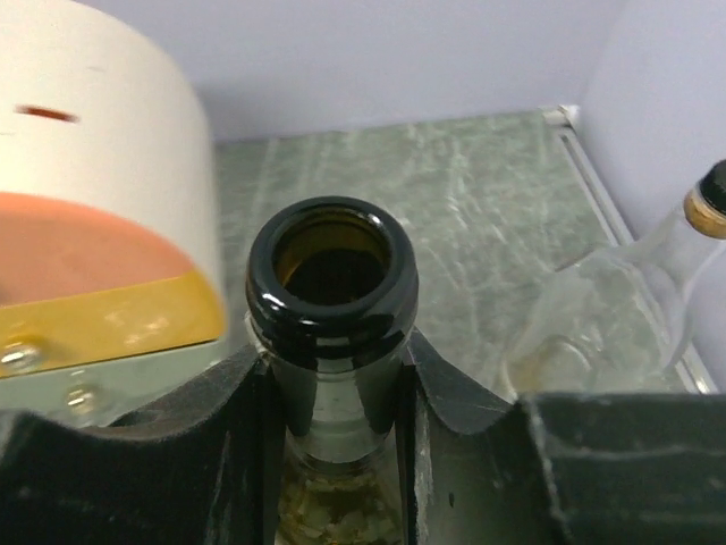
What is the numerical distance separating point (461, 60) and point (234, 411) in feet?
1.746

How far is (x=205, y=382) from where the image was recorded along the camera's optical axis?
0.094m

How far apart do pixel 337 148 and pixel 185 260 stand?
0.334 m

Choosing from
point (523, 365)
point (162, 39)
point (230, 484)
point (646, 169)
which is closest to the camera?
point (230, 484)

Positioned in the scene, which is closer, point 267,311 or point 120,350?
point 267,311

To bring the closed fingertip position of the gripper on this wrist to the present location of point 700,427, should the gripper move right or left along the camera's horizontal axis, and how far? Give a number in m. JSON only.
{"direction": "right", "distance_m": 0.028}

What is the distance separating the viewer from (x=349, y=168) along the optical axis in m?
0.547

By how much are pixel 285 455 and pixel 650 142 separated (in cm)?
52.0

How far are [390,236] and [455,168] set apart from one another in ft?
1.578

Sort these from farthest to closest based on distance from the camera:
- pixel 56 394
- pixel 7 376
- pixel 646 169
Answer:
pixel 646 169 > pixel 56 394 > pixel 7 376

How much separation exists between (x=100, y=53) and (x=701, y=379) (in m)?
0.525

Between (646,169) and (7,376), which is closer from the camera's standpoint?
(7,376)

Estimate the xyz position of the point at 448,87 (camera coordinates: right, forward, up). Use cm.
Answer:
(9.7, 55.8, 21.0)

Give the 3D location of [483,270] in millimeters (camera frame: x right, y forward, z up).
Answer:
(118, 480, 2)

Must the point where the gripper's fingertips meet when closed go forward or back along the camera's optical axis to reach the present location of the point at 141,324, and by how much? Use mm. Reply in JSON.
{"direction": "forward", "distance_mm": 148}

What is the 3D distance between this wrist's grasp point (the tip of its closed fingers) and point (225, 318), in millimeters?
197

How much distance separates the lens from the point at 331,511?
14.1cm

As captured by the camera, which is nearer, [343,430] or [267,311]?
[267,311]

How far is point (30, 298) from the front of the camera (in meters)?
0.255

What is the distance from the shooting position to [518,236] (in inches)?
19.77

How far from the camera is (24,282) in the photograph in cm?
24.5

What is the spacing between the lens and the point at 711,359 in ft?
1.505

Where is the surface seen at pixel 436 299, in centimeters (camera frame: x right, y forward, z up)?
(6.9, 46.3, -2.5)

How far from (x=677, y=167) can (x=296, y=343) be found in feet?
1.674

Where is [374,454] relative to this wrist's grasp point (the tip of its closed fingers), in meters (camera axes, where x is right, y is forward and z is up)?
(0.009, -0.021, -0.029)

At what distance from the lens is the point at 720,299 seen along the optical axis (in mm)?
441

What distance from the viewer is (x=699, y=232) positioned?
0.733 ft
